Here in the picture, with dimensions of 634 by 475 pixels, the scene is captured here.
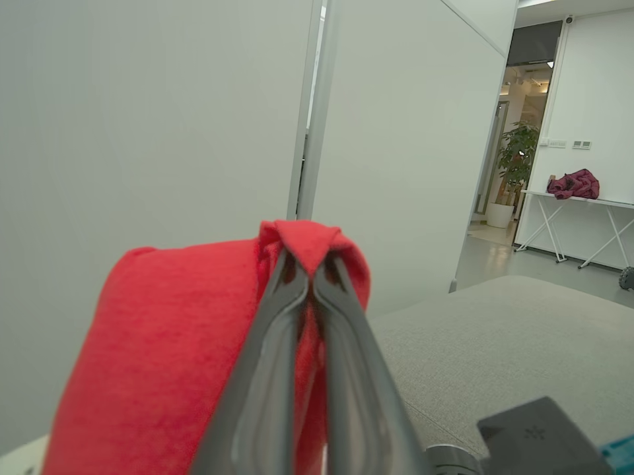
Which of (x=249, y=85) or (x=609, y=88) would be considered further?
(x=609, y=88)

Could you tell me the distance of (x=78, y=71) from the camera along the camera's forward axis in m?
0.437

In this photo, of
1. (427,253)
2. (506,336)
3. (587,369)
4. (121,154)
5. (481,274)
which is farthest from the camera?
(481,274)

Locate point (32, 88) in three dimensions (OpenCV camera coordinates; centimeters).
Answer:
(-39.5, -20.7, 40.7)

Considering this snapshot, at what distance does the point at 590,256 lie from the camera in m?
3.430

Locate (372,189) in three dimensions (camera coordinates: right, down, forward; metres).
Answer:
(0.169, -0.146, 0.977)

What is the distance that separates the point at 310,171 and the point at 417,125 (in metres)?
0.456

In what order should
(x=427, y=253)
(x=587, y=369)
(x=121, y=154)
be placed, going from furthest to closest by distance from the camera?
1. (x=427, y=253)
2. (x=587, y=369)
3. (x=121, y=154)

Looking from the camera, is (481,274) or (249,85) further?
(481,274)

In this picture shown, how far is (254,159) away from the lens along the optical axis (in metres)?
0.689

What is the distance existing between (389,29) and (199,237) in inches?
29.25

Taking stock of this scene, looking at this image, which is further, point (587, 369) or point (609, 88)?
point (609, 88)

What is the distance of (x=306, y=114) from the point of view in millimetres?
753

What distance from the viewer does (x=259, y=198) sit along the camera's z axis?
0.721m

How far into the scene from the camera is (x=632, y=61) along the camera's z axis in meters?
3.011

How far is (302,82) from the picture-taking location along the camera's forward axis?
28.41 inches

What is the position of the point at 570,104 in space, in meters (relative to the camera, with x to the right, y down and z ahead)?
(2.738, -1.439, 3.470)

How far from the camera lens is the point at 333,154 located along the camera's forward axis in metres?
0.835

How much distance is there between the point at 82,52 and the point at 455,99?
1.129 metres

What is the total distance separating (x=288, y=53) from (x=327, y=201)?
0.365 meters

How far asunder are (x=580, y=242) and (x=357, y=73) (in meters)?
3.819

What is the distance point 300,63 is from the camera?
0.703 m

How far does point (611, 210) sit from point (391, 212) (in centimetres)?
346.1
